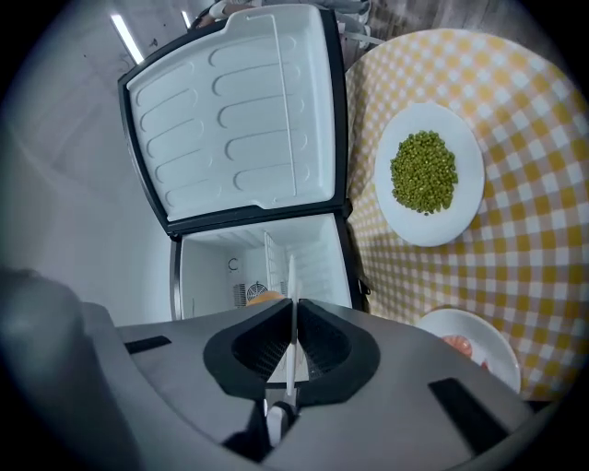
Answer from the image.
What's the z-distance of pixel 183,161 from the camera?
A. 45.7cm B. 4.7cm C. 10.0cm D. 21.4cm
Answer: D
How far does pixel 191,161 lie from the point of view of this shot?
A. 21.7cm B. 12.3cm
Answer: A
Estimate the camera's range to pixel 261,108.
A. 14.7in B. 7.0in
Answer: B
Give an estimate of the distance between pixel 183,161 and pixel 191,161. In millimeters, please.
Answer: 18mm.
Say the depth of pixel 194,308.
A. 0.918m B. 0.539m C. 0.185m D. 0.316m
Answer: D
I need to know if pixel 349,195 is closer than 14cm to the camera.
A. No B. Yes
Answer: A
